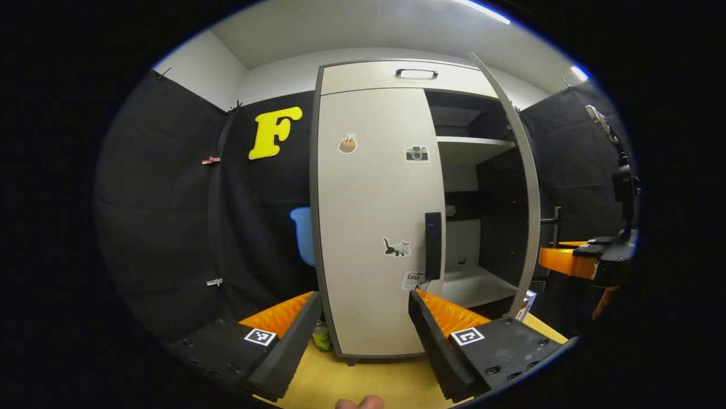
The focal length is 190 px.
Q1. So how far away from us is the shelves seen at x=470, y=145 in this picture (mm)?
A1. 391 millimetres

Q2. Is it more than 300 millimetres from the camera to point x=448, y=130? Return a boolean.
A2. true

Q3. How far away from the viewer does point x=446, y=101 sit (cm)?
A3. 41.2 centimetres

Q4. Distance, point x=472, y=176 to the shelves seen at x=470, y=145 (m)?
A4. 0.272 metres

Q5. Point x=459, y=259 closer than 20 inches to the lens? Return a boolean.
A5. false

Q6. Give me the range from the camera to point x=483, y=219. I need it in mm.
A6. 587 millimetres

